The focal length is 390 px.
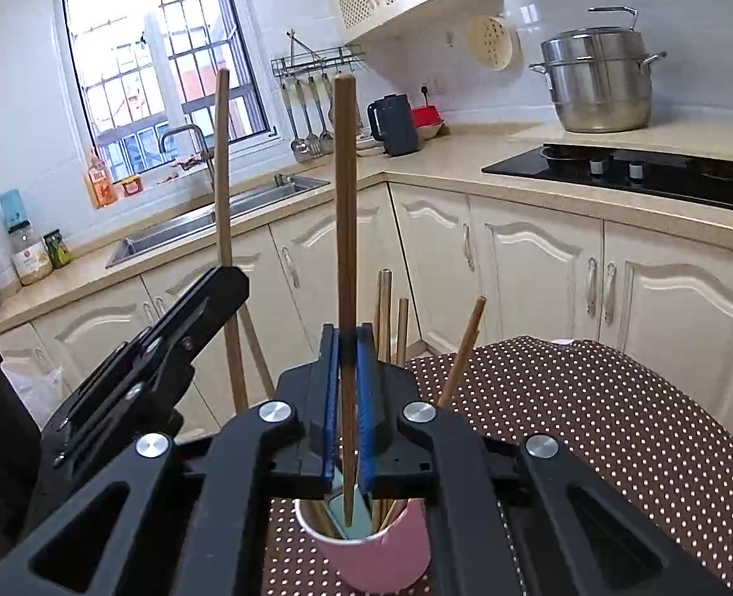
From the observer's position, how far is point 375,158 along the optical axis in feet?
4.953

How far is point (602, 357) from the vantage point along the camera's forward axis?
1.355ft

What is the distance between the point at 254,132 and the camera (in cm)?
165.8

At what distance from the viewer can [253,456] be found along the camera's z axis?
0.235 feet

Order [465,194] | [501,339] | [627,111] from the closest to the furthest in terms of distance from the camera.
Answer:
[627,111] → [465,194] → [501,339]

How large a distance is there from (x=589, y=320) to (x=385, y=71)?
154.8cm

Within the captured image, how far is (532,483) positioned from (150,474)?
2.78 inches

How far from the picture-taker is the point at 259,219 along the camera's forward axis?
3.713ft

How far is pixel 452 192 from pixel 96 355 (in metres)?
1.174

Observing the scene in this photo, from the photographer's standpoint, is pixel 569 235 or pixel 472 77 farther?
pixel 472 77

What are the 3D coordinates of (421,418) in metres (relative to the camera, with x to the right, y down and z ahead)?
(0.012, 0.027, 0.083)

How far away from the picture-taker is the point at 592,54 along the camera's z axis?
626mm

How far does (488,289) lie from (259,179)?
1.095 metres

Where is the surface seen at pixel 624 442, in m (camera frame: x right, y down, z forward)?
(0.248, 0.150, 0.305)

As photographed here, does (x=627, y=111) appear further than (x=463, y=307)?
No

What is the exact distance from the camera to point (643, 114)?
66.0 centimetres

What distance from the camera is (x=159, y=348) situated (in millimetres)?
128

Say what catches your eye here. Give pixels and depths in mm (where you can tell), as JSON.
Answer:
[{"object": "pink cup", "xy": [377, 559], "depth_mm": 208}, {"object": "darker chopstick", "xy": [345, 201]}]
